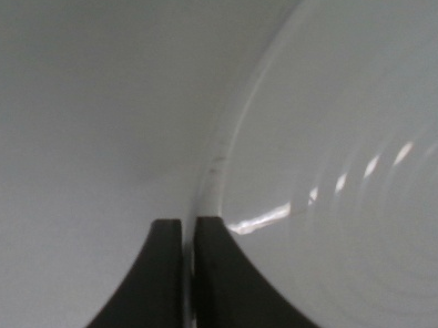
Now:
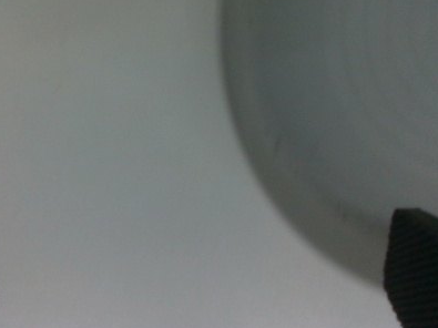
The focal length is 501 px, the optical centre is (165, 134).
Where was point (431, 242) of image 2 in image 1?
on the gripper
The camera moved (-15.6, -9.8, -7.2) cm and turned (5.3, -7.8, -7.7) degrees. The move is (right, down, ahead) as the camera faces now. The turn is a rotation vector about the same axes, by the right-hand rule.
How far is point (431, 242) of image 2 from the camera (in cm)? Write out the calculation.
Same point in image 1: it moves with the camera, so can't triangulate
Depth ≈ 9.9 cm
